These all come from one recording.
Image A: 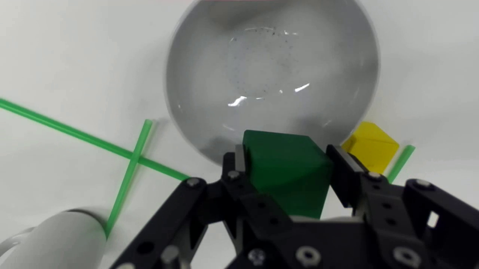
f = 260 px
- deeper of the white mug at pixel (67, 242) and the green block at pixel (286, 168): The white mug.
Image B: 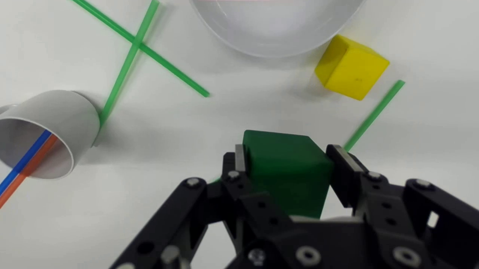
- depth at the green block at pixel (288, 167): 6 in.
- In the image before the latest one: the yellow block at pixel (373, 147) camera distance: 10 in.
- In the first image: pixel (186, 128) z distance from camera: 8 in.
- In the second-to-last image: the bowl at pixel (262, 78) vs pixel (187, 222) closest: Pixel (187, 222).
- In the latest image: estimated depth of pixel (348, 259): 3 in.
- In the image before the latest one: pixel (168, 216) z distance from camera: 4 in.
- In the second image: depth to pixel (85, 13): 12 in.
